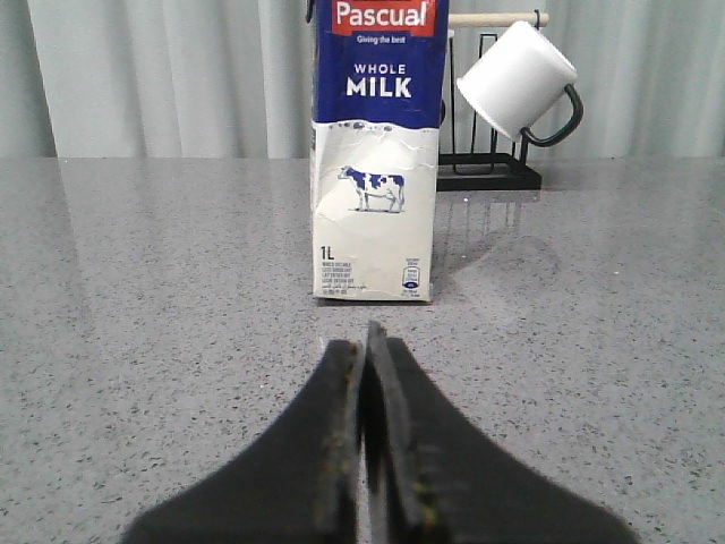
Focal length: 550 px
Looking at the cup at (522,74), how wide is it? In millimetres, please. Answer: about 116 millimetres
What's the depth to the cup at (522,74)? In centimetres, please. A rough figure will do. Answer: about 53 centimetres
